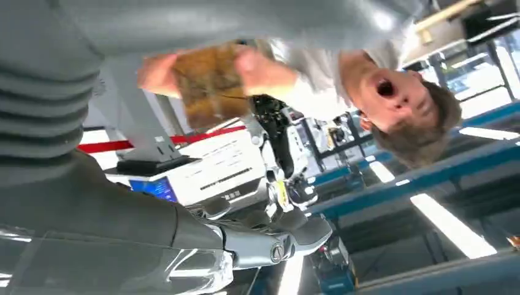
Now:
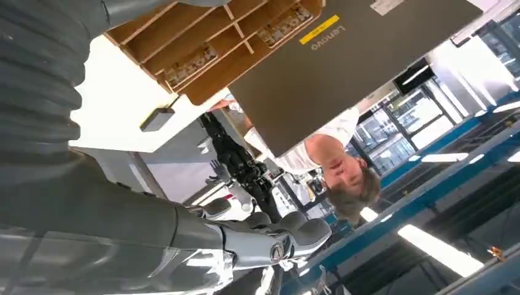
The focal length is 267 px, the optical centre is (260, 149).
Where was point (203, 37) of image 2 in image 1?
out of view
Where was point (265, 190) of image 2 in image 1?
[280, 126]
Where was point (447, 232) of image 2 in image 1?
[464, 209]
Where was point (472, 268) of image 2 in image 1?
[481, 252]
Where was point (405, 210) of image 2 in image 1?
[425, 178]
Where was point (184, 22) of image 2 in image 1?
out of view
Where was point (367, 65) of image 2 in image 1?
out of view
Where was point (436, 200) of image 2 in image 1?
[463, 175]
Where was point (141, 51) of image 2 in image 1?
out of view
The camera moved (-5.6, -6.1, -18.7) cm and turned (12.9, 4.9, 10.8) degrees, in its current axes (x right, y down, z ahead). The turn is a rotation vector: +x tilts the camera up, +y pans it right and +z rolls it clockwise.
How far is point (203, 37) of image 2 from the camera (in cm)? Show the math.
Same point in image 1: out of view, so can't triangulate
Estimated depth ~ 27.1 cm
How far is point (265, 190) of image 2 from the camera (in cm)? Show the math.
Same point in image 1: (280, 126)
Lens distortion: small
Corrected for the turn = (280, 126) rotated by (-12.9, -4.9, -10.8) degrees = (258, 185)
Disparity in x = 258 - 265 = -7 px, too small to triangulate
Estimated depth ~ 216.8 cm
